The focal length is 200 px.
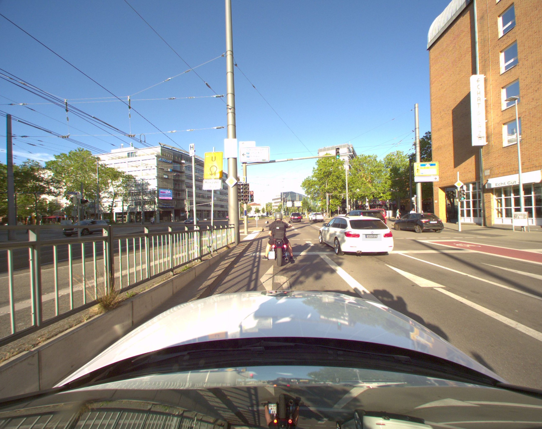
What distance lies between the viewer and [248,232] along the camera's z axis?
16264 mm

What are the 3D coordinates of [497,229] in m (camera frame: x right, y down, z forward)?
(15.51, 1.13, 14.10)

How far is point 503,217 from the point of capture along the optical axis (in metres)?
15.9

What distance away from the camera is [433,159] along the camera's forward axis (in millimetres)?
22462

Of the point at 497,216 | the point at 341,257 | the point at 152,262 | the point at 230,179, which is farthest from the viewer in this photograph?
the point at 497,216

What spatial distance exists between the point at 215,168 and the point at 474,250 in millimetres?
10355

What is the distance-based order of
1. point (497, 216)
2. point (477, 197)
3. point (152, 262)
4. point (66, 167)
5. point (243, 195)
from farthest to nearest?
point (66, 167)
point (477, 197)
point (497, 216)
point (243, 195)
point (152, 262)

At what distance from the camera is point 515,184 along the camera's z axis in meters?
14.5

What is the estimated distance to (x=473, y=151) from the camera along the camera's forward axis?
17983mm

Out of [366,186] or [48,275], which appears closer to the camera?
[48,275]

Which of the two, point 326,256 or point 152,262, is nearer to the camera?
point 152,262

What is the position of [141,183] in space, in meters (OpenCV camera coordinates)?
(-44.31, -9.71, 67.28)

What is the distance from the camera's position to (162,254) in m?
3.57

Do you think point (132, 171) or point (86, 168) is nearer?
point (86, 168)

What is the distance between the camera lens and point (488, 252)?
7625 mm

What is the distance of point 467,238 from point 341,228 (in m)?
9.55

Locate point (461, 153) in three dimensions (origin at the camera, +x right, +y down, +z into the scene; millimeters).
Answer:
(17634, -5549, 19180)

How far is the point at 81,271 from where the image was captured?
4.34 metres

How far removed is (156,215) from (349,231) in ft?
235

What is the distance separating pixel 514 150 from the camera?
1481 centimetres

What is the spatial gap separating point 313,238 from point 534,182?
15.9 metres

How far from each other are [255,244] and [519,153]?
59.2ft

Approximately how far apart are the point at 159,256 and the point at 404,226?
18201 millimetres
